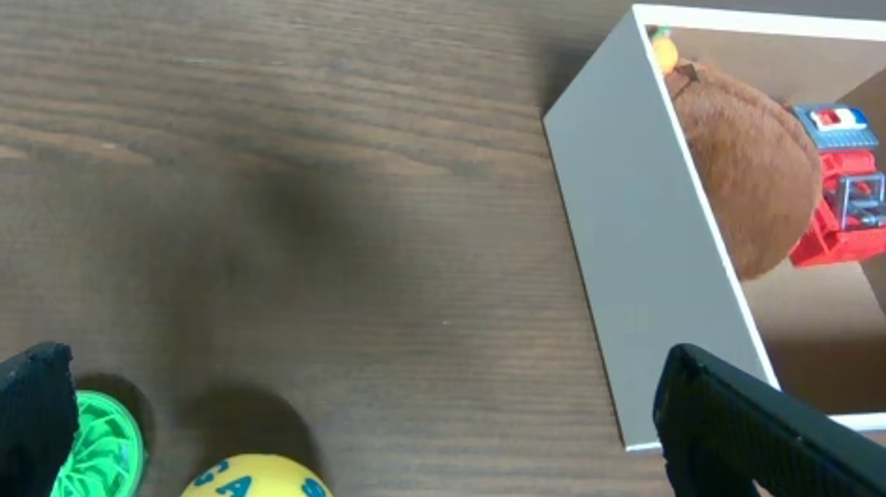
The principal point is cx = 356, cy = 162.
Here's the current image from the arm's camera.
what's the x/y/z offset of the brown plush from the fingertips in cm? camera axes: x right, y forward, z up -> (18.1, 17.9, 3.7)
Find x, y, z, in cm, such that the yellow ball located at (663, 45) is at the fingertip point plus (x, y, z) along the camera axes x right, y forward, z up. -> (15.0, 20.2, 9.1)
